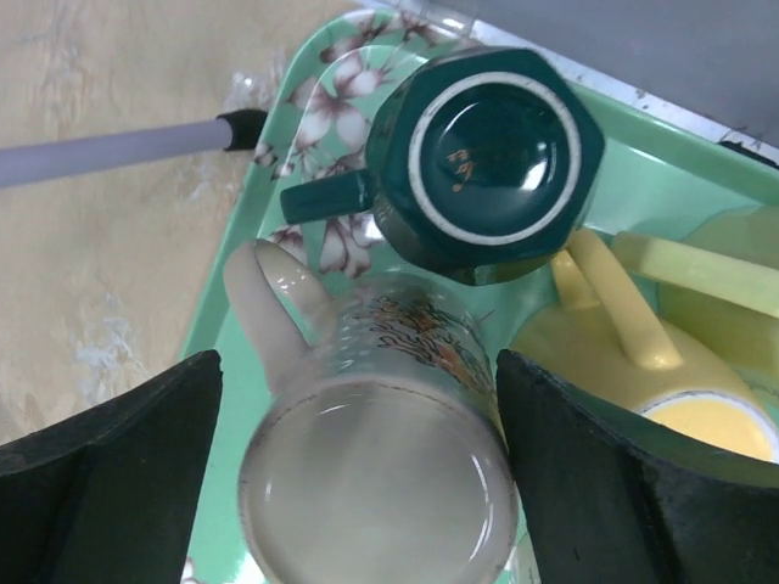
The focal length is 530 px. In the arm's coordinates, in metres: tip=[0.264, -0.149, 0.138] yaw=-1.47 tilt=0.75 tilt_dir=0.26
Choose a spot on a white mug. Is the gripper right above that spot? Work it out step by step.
White mug: at (379, 492)
Where the gripper would land: (354, 392)
Gap right in the picture ≈ 0.010 m
Gap up in the picture ≈ -0.015 m
Picture right, in the arm's axes = (cos(yaw), sin(yaw)) = (cos(-1.47), sin(-1.47)) = (0.101, -0.995)
Picture up, in the arm's axes = (-sin(yaw), cos(yaw)) = (0.995, 0.101)
Move = gap right × picture right + gap up × picture up = 0.010 × (0.101, -0.995) + (-0.015) × (0.995, 0.101) = (-0.014, -0.011) m
Goal = tip + move = (0.264, -0.149) + (-0.014, -0.011) = (0.250, -0.160) m
Length of the move = √((-0.014)² + (-0.011)²) = 0.018 m
Lined up (within 0.02 m)? 0.018 < 0.02, so yes
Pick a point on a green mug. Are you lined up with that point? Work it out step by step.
Green mug: at (486, 142)
Where the gripper would land: (354, 392)
Gap right in the picture ≈ 0.035 m
Gap up in the picture ≈ 0.070 m
Picture right, in the arm's axes = (cos(yaw), sin(yaw)) = (cos(-1.47), sin(-1.47)) = (0.101, -0.995)
Picture up, in the arm's axes = (-sin(yaw), cos(yaw)) = (0.995, 0.101)
Move = gap right × picture right + gap up × picture up = 0.035 × (0.101, -0.995) + 0.070 × (0.995, 0.101) = (0.073, -0.028) m
Goal = tip + move = (0.264, -0.149) + (0.073, -0.028) = (0.337, -0.177) m
Length of the move = √(0.073² + (-0.028)²) = 0.078 m
Lined up (within 0.02 m)? 0.078 ≥ 0.02, so no
